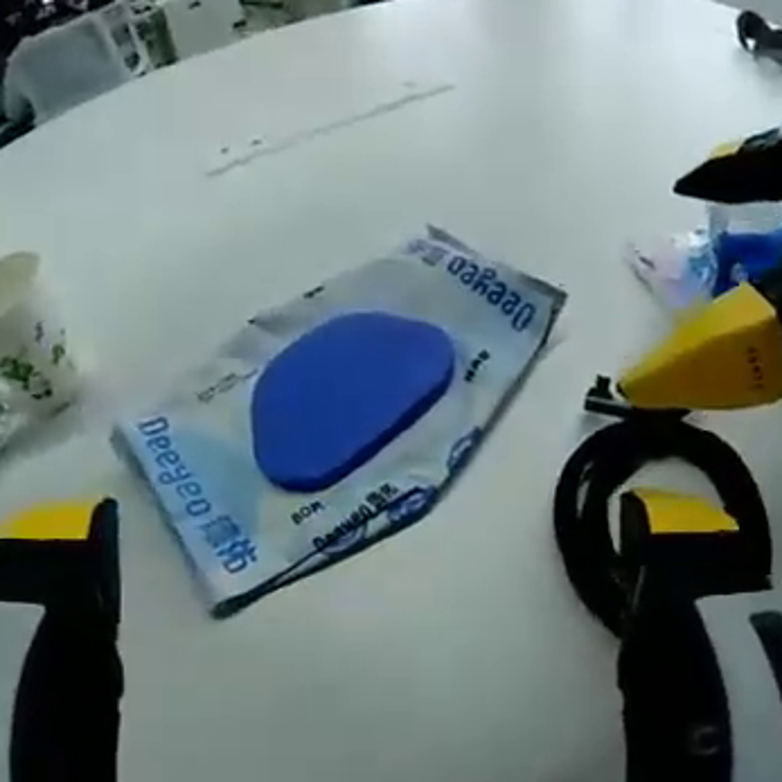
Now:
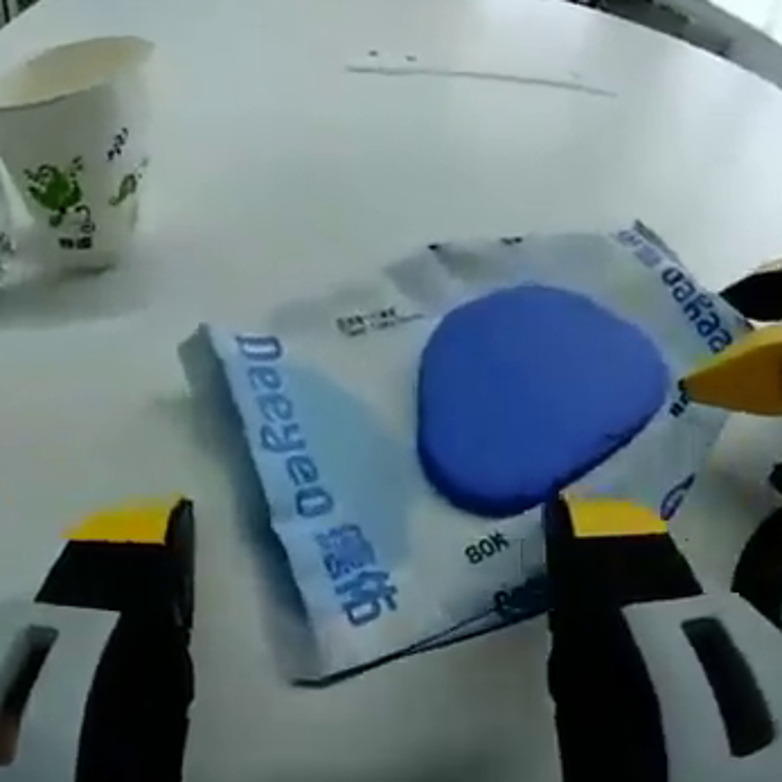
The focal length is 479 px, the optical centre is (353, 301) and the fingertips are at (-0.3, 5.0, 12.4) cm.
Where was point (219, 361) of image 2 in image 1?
[128, 443]
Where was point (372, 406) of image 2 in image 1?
[227, 441]
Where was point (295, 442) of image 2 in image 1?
[183, 475]
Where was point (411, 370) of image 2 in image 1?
[247, 411]
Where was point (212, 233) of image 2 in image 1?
[123, 357]
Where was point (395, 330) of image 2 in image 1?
[236, 387]
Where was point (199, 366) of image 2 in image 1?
[121, 448]
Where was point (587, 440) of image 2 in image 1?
[382, 420]
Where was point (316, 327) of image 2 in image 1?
[185, 403]
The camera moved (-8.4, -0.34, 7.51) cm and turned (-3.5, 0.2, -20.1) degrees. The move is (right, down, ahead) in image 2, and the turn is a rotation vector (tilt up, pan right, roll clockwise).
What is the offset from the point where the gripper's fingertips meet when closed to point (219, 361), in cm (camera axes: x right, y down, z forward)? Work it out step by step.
Same point in image 1: (128, 443)
Lens distortion: too large to triangulate
Depth ≈ 13.4 cm
Right of the camera ≈ -3.9 cm
Down from the camera ≈ 1.7 cm
Offset = (right, down, depth) − fingertips = (-3.9, 1.7, 13.4) − (-0.3, 5.0, 12.4) = (-3.6, -3.3, 1.0) cm
Between the fingers? no
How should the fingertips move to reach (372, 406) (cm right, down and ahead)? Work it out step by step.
Same point in image 1: (227, 441)
Lens distortion: too large to triangulate
Depth ≈ 14.4 cm
Right of the camera = (x − centre x) × depth ÷ focal length = (372 − 353) × 14.4 ÷ 479 = 0.6 cm
Down from the camera = (y − centre y) × depth ÷ focal length = (406 − 301) × 14.4 ÷ 479 = 3.2 cm
Offset = (right, down, depth) − fingertips = (0.6, 3.2, 14.4) − (-0.3, 5.0, 12.4) = (0.9, -1.8, 2.0) cm
Between the fingers? no
